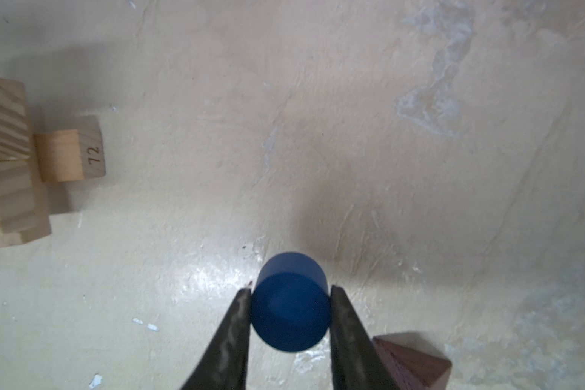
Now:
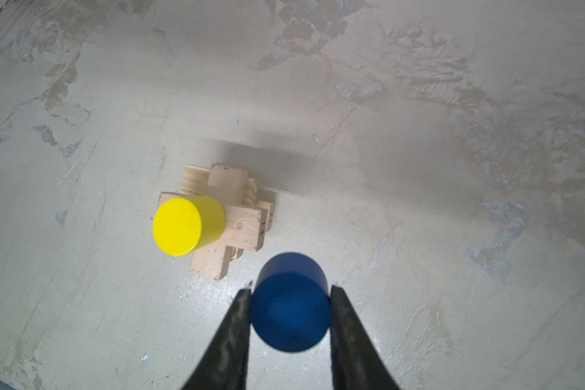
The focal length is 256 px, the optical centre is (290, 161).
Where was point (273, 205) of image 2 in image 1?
[93, 134]
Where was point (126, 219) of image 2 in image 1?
out of view
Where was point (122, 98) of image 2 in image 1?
out of view
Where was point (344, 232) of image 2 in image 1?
[213, 139]
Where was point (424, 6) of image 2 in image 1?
out of view
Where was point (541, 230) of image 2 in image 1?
[498, 32]
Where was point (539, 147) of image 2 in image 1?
out of view
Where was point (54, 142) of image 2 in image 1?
out of view
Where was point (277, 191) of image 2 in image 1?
[99, 113]
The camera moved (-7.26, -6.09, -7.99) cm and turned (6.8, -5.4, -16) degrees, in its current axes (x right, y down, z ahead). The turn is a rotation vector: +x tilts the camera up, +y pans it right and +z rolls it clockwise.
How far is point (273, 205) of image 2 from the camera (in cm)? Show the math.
Match in image 1: (93, 134)
Lens distortion: small
Corrected for the turn = (93, 134) rotated by (-6.8, 5.4, 16) degrees = (141, 119)
Disparity in x = 141 - 273 = -132 px
Pixels from centre = 141 - 290 = -149 px
Depth = (focal length * move right - pixels from centre * move ahead) / disparity = (256 * (-7.26) - (-149) * (-7.99)) / (-132) = (-1858.56 - 1190.51) / (-132) = -3049.07 / (-132) = 23.1 cm
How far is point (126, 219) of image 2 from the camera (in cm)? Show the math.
Match in image 1: out of view, so can't triangulate
Estimated depth ≈ 26.5 cm
